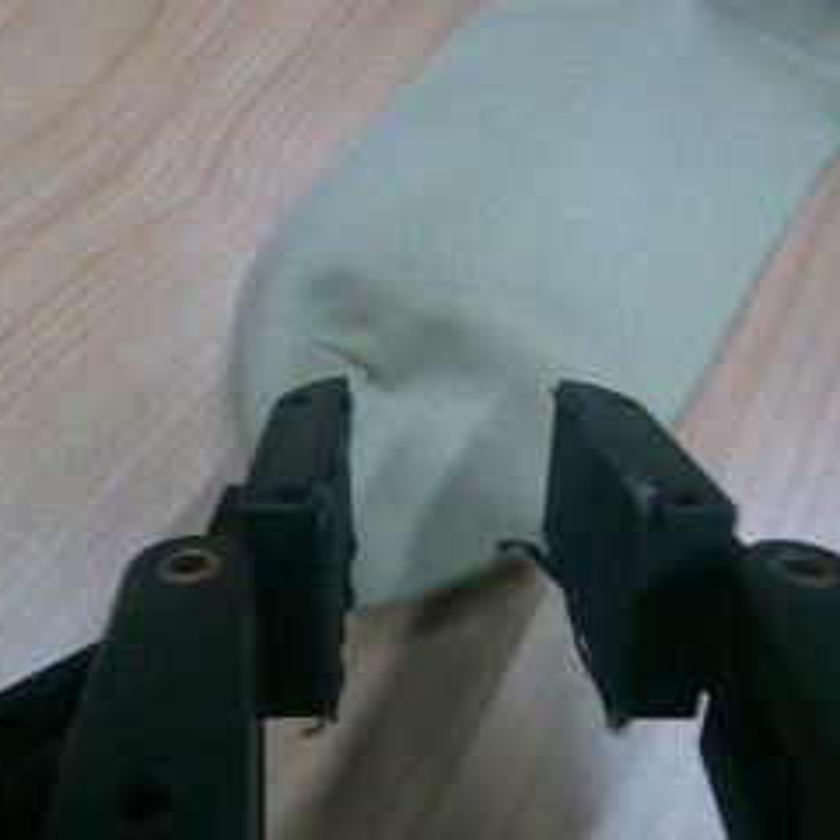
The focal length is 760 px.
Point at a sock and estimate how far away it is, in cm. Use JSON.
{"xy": [523, 243], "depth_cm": 12.3}
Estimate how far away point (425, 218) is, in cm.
12.0
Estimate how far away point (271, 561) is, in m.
0.072
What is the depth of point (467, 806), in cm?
10.2
